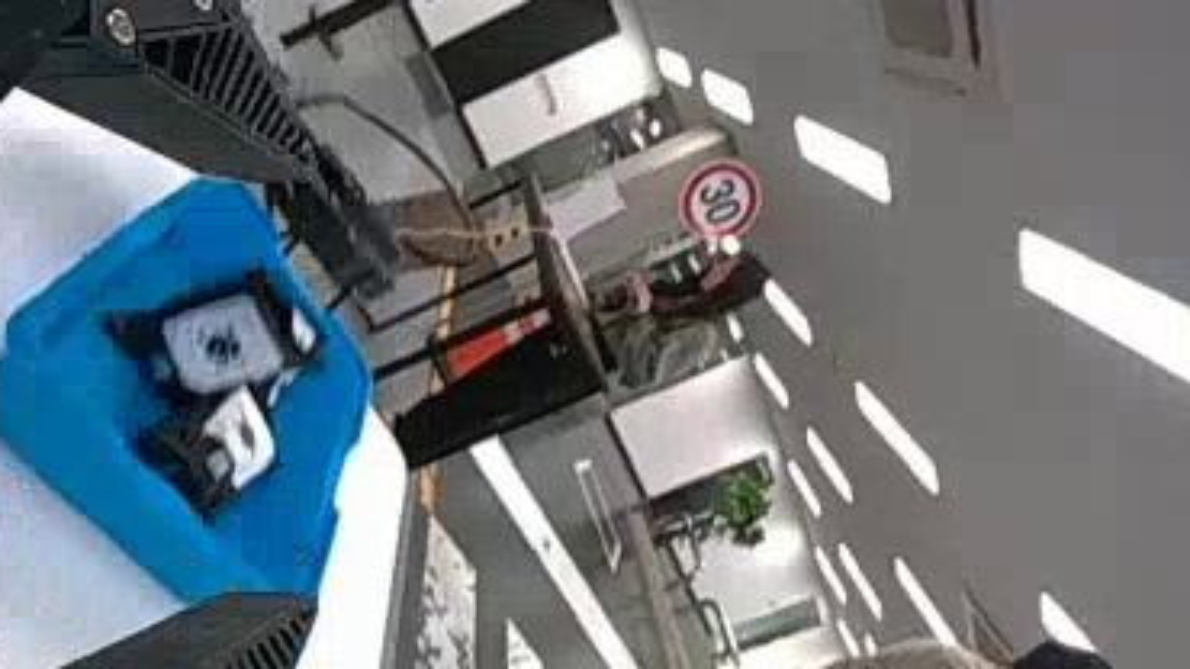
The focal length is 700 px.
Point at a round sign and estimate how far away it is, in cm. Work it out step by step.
Location: (722, 194)
Endpoints: (680, 199), (760, 199)
Apparent size = 760 - 680 = 80 px
True size ≈ 44.2 cm
Depth = focal length · true size / apparent size = 700 · 44.2 / 80 = 386.8 cm
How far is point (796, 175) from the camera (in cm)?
489.3
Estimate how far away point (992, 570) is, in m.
4.390
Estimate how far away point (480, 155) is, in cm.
683.1
